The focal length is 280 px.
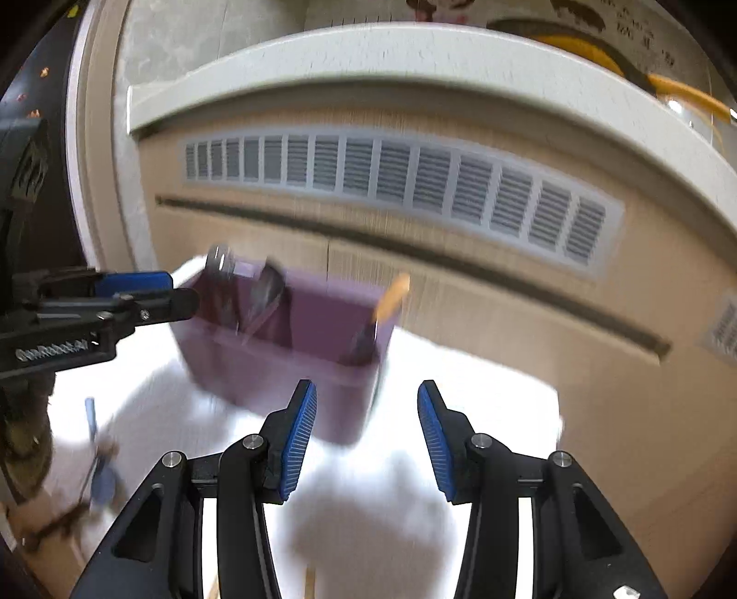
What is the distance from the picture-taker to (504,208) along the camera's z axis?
0.223 m

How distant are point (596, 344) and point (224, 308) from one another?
402mm

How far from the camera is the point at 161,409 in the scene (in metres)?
0.223

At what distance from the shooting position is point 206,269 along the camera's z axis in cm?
24.1

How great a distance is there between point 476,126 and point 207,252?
463 mm

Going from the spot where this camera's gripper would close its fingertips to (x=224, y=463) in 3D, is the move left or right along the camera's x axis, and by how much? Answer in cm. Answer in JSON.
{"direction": "left", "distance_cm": 4.0}

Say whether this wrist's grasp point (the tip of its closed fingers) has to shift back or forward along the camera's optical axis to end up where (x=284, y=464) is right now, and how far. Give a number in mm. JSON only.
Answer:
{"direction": "back", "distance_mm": 60}

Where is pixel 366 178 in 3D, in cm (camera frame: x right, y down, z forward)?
(-0.1, -13.6, 26.4)

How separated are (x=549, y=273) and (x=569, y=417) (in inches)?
8.69

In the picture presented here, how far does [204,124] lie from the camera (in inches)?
11.69

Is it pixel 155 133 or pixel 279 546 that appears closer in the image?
pixel 279 546

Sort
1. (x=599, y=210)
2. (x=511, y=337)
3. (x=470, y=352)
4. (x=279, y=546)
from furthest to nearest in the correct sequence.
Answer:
(x=470, y=352) > (x=511, y=337) > (x=599, y=210) > (x=279, y=546)

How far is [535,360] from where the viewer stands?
0.938ft

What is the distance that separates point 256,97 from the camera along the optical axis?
0.824ft

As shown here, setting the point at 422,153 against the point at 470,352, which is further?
the point at 470,352

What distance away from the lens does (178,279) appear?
0.402m

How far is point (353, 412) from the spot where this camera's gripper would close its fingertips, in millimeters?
73

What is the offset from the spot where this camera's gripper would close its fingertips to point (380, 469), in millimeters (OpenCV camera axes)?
(10, 95, 83)

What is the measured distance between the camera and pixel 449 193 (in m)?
0.239

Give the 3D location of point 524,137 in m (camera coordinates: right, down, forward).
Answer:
(0.134, -0.149, 0.180)

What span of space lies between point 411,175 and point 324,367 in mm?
192

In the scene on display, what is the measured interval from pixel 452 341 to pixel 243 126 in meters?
0.377

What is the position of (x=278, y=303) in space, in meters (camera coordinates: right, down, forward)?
(-0.074, -0.008, 0.228)

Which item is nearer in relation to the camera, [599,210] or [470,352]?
[599,210]

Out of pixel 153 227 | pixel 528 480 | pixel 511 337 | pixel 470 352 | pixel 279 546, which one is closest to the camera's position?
pixel 528 480

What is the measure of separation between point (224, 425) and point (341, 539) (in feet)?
0.479

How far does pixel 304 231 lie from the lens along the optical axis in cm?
34.4
